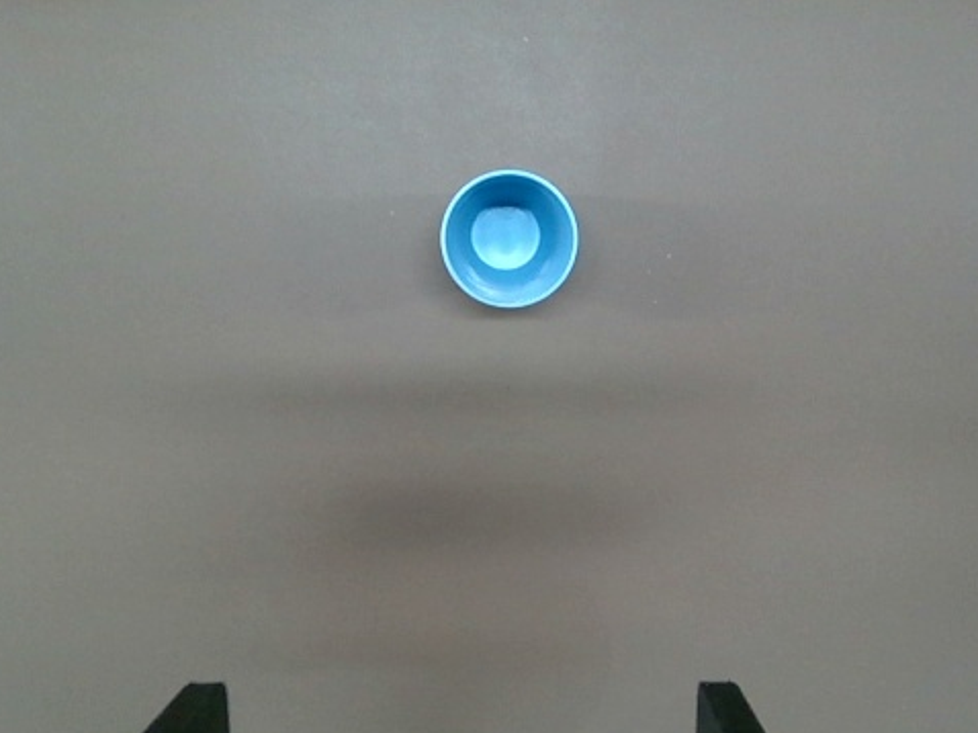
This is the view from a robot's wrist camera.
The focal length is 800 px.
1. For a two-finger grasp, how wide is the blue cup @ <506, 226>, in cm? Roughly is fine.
9 centimeters
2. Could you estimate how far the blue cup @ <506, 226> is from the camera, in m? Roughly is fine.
0.56 meters
